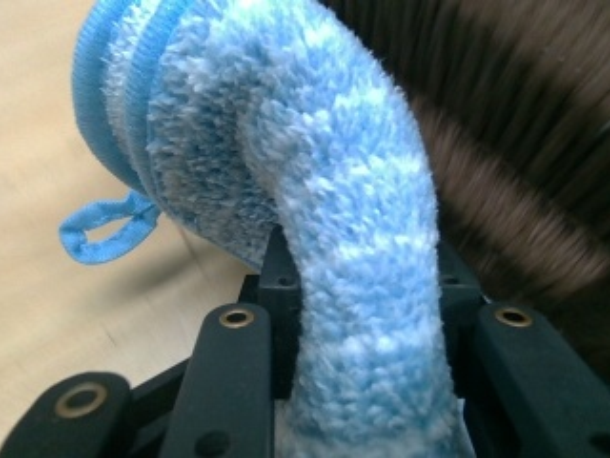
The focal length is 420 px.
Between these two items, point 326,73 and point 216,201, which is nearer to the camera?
point 326,73

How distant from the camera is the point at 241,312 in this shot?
7.6cm

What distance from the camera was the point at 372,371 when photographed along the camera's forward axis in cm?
6.7

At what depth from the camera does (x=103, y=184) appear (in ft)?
0.625

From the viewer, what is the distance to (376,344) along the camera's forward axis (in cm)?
6.8

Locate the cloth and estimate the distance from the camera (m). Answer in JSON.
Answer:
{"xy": [286, 115], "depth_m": 0.072}

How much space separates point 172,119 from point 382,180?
0.042 m

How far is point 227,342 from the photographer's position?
0.067 metres

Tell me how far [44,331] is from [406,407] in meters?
0.149

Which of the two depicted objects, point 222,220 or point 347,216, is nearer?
point 347,216

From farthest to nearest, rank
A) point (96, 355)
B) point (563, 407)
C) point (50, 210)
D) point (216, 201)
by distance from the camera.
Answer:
point (50, 210), point (96, 355), point (216, 201), point (563, 407)

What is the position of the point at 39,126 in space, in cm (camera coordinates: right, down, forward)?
(-13.2, -5.1, 20.5)

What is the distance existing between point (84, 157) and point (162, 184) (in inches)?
5.16

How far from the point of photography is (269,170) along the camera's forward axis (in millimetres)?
78

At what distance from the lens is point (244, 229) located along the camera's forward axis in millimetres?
101

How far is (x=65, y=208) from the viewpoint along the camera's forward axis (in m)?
0.184

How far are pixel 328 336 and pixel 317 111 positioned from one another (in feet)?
0.127

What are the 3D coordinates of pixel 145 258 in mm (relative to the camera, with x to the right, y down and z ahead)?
(-67, 12, 174)
